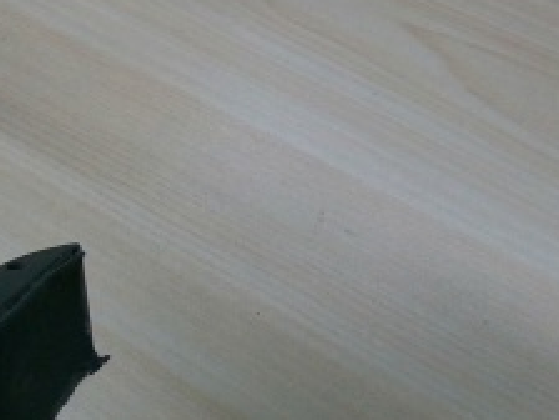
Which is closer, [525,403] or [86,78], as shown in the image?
[525,403]

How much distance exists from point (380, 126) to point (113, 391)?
118mm

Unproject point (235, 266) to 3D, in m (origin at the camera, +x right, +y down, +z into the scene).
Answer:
(-0.013, 0.017, 0.164)

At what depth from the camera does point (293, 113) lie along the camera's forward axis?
0.189m

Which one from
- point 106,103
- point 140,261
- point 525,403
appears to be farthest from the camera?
point 106,103

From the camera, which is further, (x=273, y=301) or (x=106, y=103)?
(x=106, y=103)

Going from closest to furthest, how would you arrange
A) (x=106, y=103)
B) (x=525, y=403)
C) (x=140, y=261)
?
(x=525, y=403), (x=140, y=261), (x=106, y=103)

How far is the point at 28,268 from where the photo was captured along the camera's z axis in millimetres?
83

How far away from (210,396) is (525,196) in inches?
4.57

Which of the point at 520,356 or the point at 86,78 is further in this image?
the point at 86,78

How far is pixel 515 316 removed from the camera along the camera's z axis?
156 millimetres

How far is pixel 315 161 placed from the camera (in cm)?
18.0

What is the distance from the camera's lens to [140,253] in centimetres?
16.7

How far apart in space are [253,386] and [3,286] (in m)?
0.087

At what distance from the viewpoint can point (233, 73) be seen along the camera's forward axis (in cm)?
19.7

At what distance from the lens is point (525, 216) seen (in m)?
0.170

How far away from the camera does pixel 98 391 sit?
149 millimetres

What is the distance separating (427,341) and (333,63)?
104 millimetres

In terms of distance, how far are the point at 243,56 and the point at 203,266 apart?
0.269 feet

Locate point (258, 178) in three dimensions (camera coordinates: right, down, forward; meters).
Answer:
(-0.007, -0.010, 0.178)

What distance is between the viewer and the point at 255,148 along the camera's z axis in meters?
0.183

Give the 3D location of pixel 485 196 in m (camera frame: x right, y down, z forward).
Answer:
(0.067, -0.004, 0.174)
